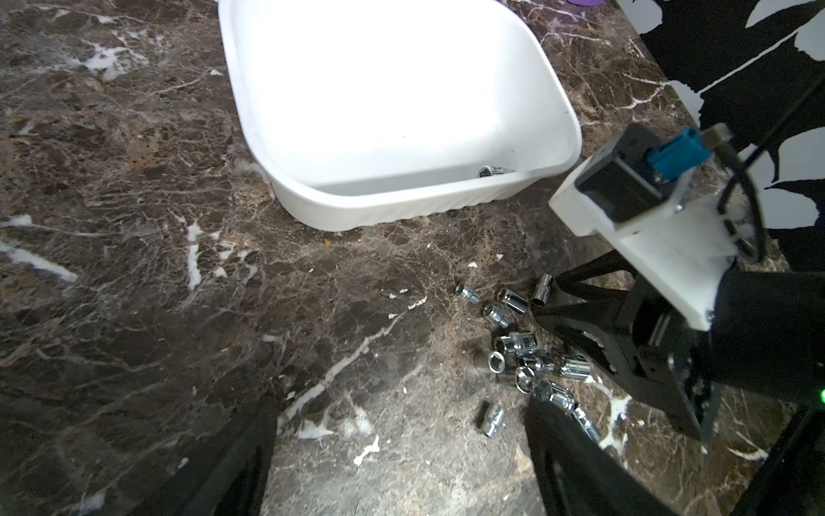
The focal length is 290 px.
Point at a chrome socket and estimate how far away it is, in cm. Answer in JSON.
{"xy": [491, 312], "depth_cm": 22.4}
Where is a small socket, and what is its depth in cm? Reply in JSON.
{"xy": [542, 289], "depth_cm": 23.7}
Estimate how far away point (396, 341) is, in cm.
19.7
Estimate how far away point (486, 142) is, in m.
0.273
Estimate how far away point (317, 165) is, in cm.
21.4
